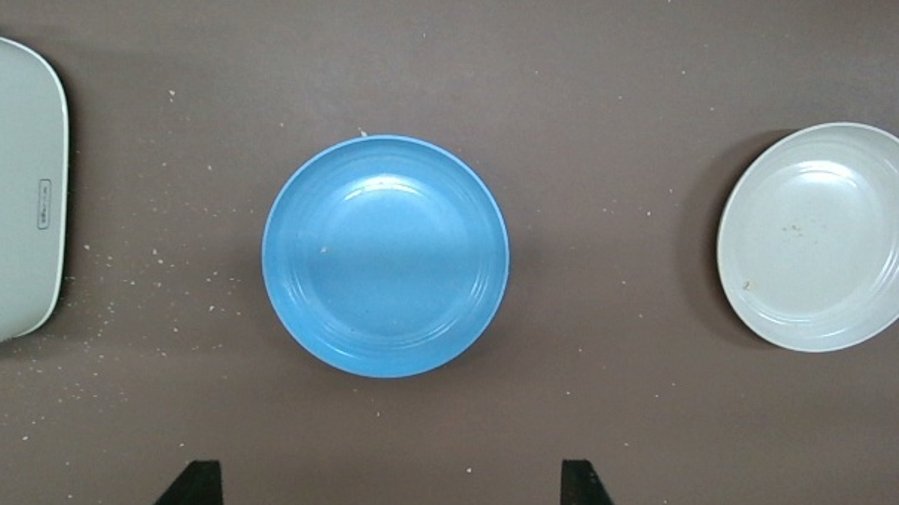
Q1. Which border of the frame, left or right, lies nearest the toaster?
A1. left

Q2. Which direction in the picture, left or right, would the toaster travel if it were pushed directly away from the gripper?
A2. left

